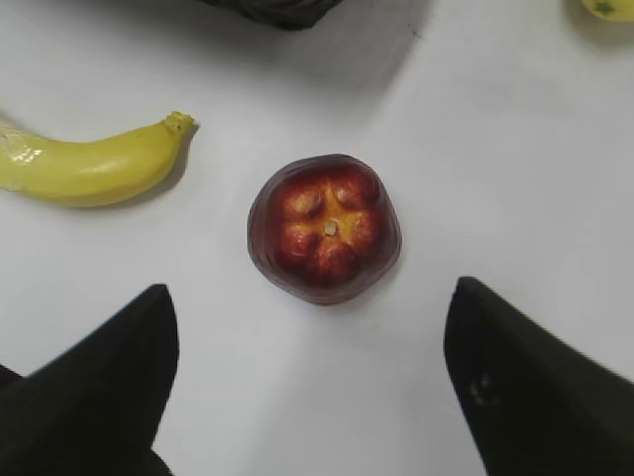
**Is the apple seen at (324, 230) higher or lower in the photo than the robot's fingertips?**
In the photo, the apple seen at (324, 230) appears higher than the robot's fingertips.

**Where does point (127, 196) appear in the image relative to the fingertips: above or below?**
Point (127, 196) appears above the fingertips in the image.

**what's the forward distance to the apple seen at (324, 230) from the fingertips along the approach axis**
6.2 cm in the pointing direction.

